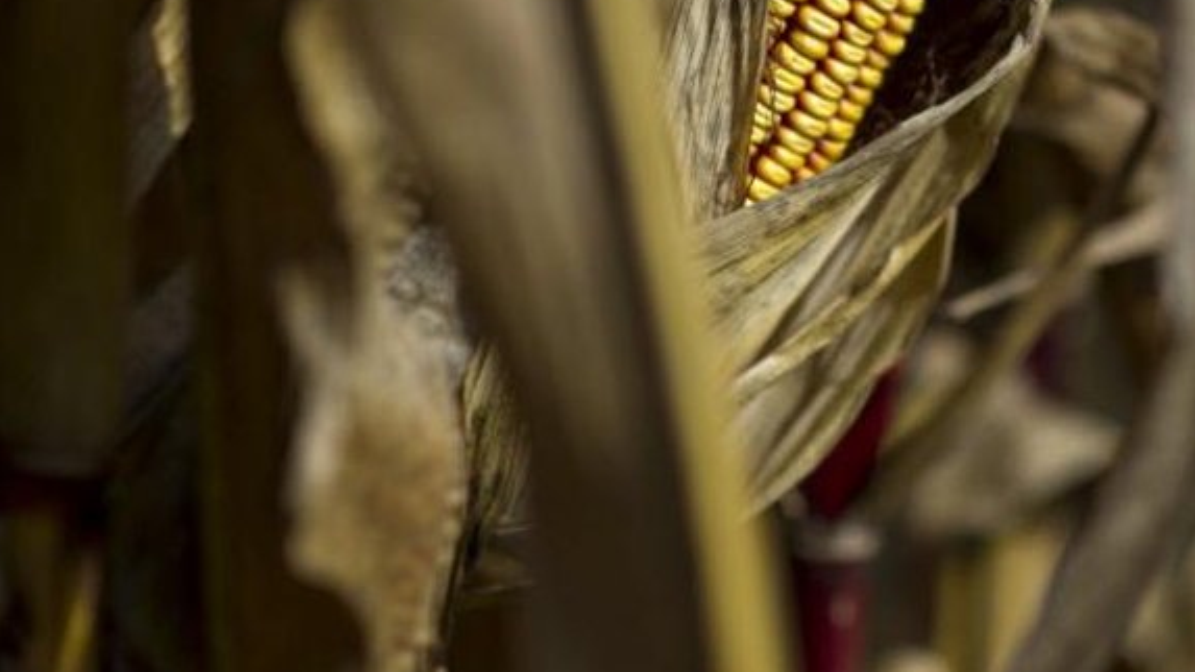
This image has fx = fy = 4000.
How far from the camera would you say the dried leaf at pixel (1000, 451) is?
1) 34.2 in
2) 57.6 in
3) 12.0 in
4) 20.3 in
2) 57.6 in
Depth of the curled dry leaf at pixel (376, 368) from the viewer?
1) 74.5 in
2) 316.8 in
3) 153.6 in
4) 36.1 in
4) 36.1 in
What's the depth to the spot at pixel (386, 38)?
1) 29.8 in
2) 63.8 in
3) 136.4 in
4) 291.6 in
1) 29.8 in
What's the distance to the spot at pixel (753, 230) from the camera position?
1) 36.6 in
2) 66.9 in
3) 20.1 in
4) 11.0 in
1) 36.6 in
Checking: how far is the spot at pixel (1075, 157) from my camera right now?
1) 38.1 in
2) 54.5 in
3) 77.9 in
2) 54.5 in
